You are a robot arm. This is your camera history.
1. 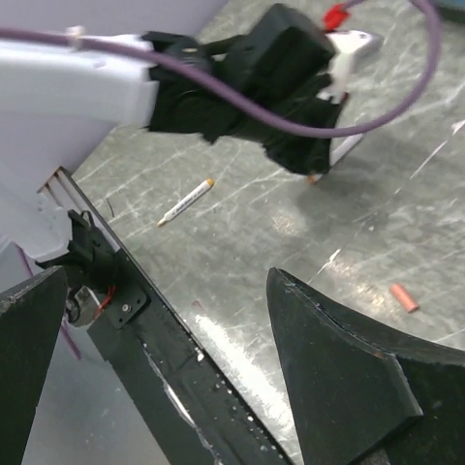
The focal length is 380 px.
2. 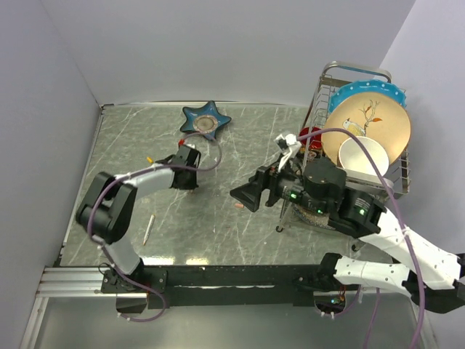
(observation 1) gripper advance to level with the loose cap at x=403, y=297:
12.7 cm
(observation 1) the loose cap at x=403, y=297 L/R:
right
